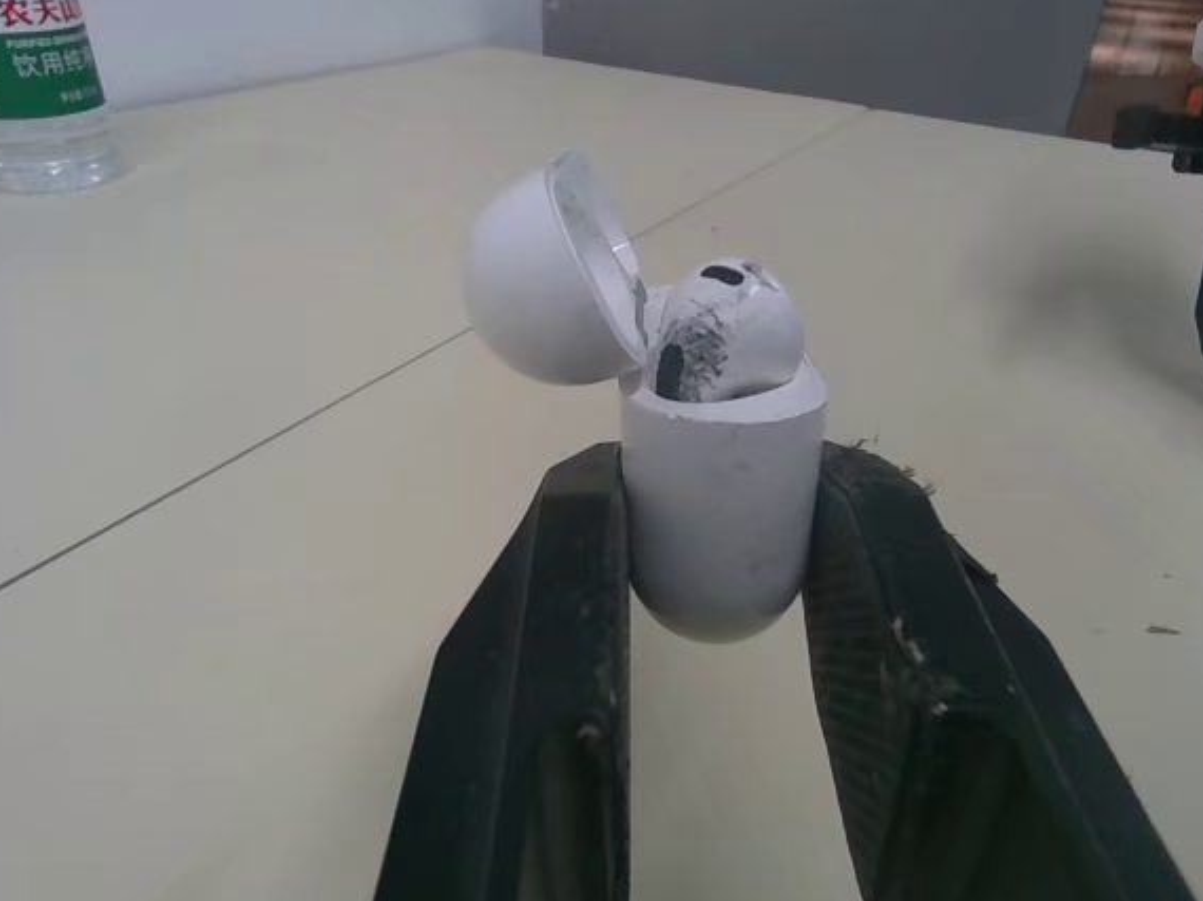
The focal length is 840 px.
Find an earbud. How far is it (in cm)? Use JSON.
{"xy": [731, 336], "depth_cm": 7.4}
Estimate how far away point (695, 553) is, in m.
0.078
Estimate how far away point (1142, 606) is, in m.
0.189
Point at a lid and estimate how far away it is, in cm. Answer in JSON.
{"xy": [556, 296], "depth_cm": 7.2}
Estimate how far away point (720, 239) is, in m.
0.378
